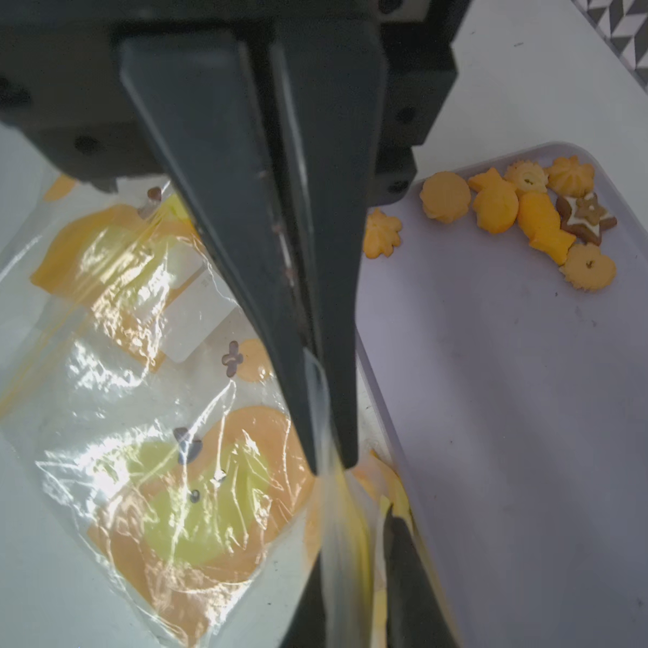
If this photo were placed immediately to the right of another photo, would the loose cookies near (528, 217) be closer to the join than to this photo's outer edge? no
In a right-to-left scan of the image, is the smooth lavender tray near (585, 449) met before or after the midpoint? before
